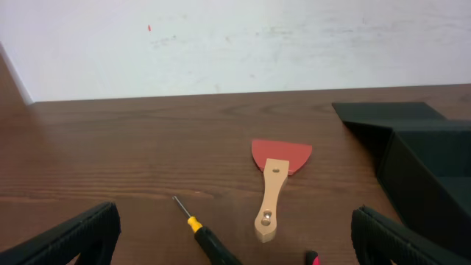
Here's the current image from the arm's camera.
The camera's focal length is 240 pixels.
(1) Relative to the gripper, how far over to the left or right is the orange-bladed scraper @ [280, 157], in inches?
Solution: 2.6 inches right
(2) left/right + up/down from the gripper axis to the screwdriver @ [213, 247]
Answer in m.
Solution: 0.023 metres left, 0.140 metres down
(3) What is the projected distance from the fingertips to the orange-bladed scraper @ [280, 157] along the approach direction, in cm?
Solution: 24.0 centimetres
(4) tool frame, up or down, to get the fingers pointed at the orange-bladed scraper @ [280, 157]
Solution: down
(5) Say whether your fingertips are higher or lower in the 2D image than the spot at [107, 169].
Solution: lower
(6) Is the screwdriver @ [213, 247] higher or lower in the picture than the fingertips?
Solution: lower
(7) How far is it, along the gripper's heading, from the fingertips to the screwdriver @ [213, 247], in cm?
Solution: 9.6 centimetres
